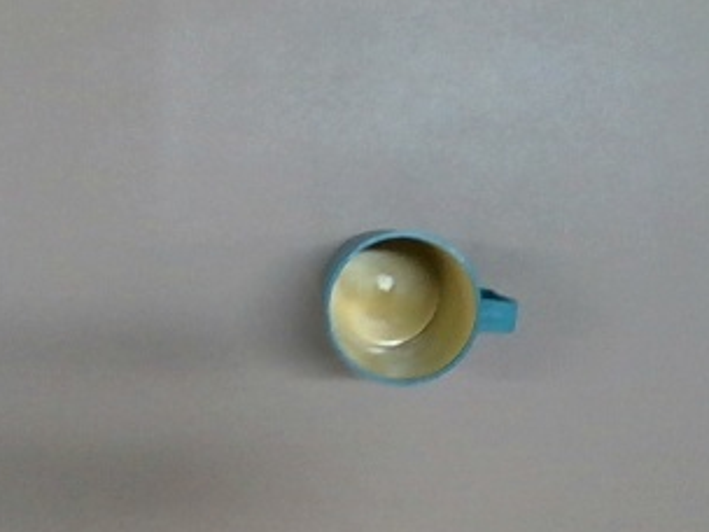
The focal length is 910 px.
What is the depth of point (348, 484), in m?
0.584
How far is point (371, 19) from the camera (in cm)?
53.7
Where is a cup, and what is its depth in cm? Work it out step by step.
Pixel: (406, 302)
Endpoints: (334, 346), (468, 262)
Size in pixels = √((468 − 334)² + (346 − 262)²) = 158 px
Real size ≈ 9.6 cm
Depth = focal length × real size ÷ size in pixels = 910 × 9.6 ÷ 158 = 55.3 cm
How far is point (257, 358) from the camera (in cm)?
57.1
